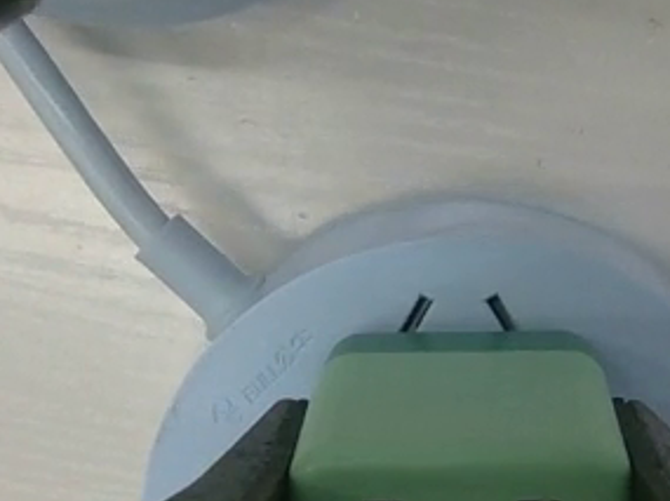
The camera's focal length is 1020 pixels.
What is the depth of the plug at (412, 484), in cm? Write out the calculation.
Real span ≈ 3.8 cm
Endpoints: (290, 486), (628, 482)
Span in the image = √((628 - 290)² + (486 - 482)²) = 338 px
Depth = focal length × real span / span in the image = 1020 × 3.8 / 338 = 11.5 cm
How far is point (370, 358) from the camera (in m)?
0.142
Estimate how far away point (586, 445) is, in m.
0.117
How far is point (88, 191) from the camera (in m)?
0.184
